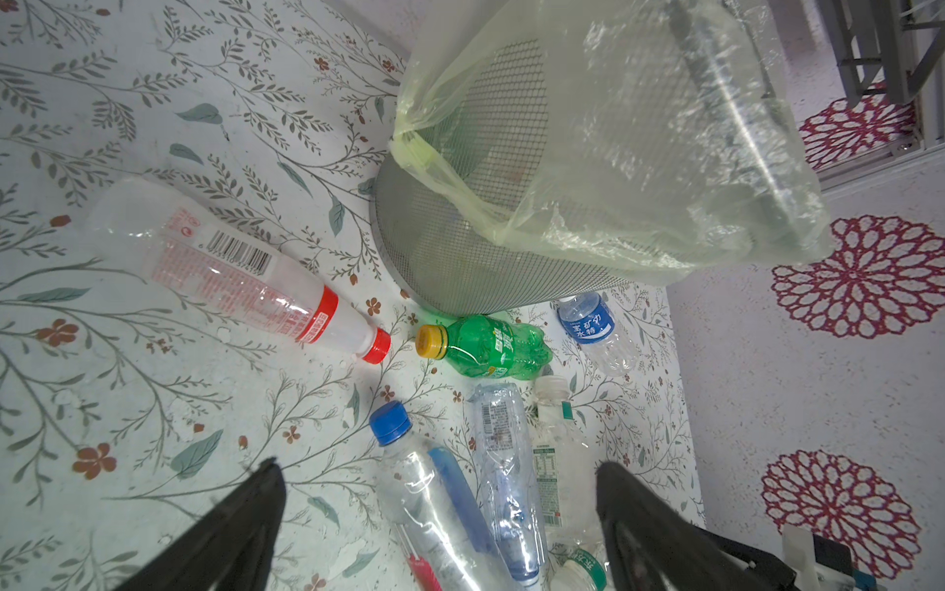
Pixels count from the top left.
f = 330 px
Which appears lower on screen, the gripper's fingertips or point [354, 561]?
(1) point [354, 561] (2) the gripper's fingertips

1

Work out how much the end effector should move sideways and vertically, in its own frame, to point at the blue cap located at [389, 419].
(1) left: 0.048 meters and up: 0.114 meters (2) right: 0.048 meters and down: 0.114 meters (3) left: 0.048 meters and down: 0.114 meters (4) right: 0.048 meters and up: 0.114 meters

3

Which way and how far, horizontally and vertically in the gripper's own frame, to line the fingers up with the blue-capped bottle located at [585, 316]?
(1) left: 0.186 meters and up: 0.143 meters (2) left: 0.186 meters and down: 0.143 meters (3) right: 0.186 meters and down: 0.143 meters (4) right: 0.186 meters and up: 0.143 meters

3

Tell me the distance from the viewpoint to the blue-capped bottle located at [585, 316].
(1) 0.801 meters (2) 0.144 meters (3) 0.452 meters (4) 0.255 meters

3

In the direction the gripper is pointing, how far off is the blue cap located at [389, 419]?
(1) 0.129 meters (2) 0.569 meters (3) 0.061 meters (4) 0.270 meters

1

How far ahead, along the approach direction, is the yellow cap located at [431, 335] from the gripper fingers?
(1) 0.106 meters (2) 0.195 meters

2

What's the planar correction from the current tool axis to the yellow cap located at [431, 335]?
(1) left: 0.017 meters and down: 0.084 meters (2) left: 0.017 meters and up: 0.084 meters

1

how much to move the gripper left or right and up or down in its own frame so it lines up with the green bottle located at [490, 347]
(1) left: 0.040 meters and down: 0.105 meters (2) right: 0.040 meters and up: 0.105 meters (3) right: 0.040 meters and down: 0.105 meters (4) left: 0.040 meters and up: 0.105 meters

3

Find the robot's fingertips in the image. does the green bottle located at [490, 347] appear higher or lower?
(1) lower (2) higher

2

